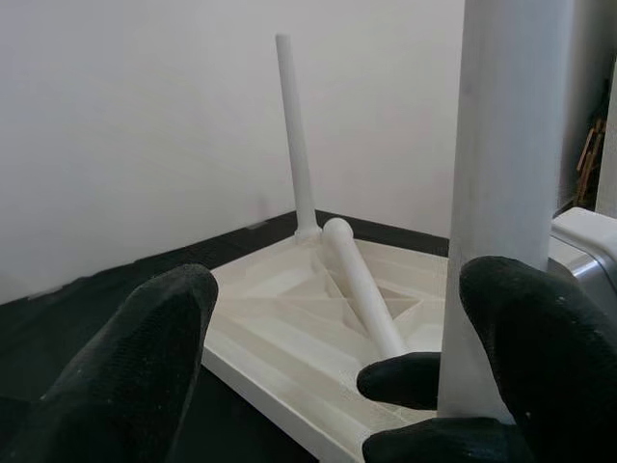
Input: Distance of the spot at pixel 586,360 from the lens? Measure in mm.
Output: Its depth is about 63mm.
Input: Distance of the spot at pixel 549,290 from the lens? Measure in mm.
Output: Its depth is about 75mm.
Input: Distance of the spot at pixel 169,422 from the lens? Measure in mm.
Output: Its depth is about 69mm.
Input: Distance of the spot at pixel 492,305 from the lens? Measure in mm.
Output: Its depth is about 83mm.
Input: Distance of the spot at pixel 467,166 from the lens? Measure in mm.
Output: Its depth is about 134mm.
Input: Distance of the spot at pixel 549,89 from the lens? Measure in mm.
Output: Its depth is about 122mm.
